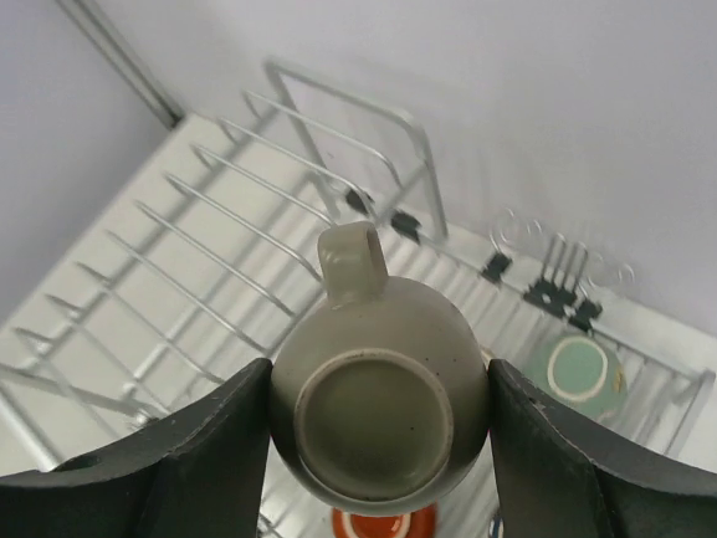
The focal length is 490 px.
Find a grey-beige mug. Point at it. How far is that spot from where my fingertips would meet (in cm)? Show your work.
Where the fingertips would meet: pixel (382, 368), depth: about 14.9 cm
Grey-beige mug: pixel (369, 372), depth: about 11.5 cm
Forward = object depth - fingertip depth = 11.5 - 14.9 = -3.4 cm
Right of the fingertips: about -0.2 cm
Down from the fingertips: about -0.4 cm
Distance = sqrt(forward^2 + right^2 + down^2) = sqrt((-3.4)^2 + (-0.2)^2 + (-0.4)^2) = 3.4 cm
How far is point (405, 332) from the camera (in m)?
0.121
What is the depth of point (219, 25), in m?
0.479
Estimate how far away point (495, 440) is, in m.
0.132
